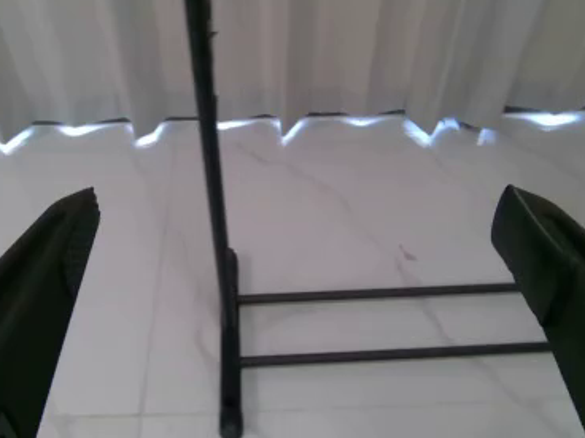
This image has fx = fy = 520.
**How much further from the lens than the spot at (511, 399) is the spot at (54, 162), in cm? Tell me briefly.**
The range offset of the spot at (54, 162) beyond the spot at (511, 399) is 42.1 cm.

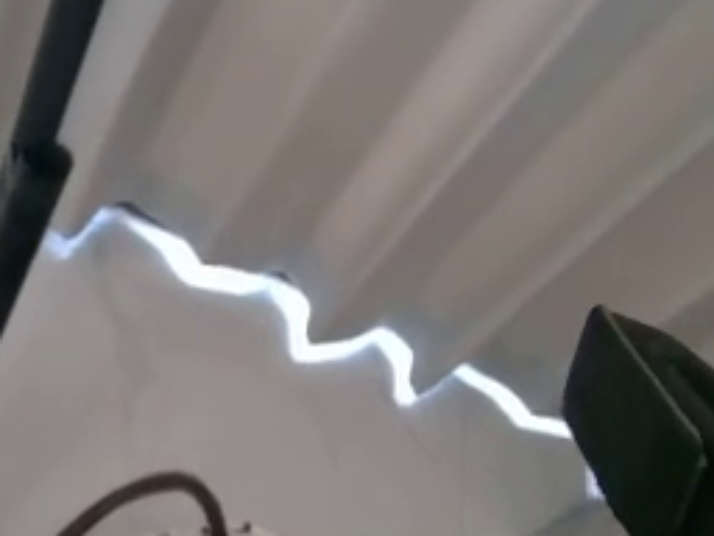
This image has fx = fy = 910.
**How much further from the lens than the spot at (564, 71) is the spot at (316, 180), in cm? Tell me briefly.**
The range offset of the spot at (316, 180) beyond the spot at (564, 71) is 18.6 cm.

